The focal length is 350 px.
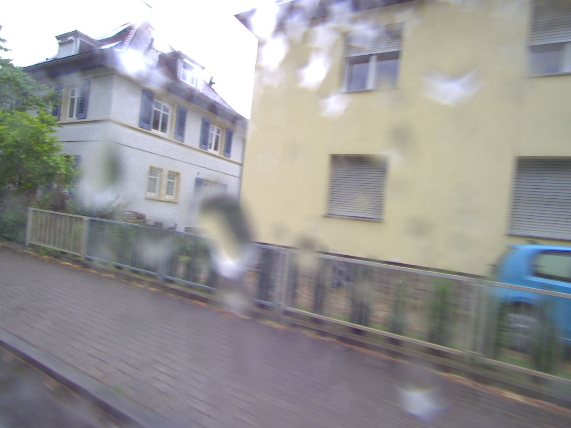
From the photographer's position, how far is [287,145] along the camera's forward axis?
9.43m

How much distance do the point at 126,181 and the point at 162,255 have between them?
9207mm

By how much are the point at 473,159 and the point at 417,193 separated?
1.24m

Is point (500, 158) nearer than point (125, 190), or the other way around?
point (500, 158)

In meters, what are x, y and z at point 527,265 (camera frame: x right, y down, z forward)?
(3.34, 0.70, 5.07)

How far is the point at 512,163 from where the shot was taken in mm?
7253

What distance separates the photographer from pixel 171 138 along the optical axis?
616 inches

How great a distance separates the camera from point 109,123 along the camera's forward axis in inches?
514

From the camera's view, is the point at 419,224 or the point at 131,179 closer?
the point at 419,224

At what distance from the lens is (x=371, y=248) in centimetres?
829

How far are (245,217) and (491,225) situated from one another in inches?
230

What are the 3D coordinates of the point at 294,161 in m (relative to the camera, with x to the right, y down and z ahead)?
(0.22, -1.34, 9.30)

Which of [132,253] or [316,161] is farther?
[316,161]

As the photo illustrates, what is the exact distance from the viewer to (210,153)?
18.2m

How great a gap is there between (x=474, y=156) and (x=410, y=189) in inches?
53.5

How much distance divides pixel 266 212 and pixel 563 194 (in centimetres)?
638

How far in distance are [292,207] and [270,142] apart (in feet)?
6.12

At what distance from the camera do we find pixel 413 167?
802 centimetres

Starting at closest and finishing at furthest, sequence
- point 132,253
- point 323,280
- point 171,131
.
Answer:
1. point 323,280
2. point 132,253
3. point 171,131

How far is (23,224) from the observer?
8.35 metres

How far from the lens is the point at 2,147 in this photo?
863 cm

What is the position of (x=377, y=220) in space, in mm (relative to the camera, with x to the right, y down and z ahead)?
(2094, 155, 8219)

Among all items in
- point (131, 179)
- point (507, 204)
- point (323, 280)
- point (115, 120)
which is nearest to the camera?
point (323, 280)
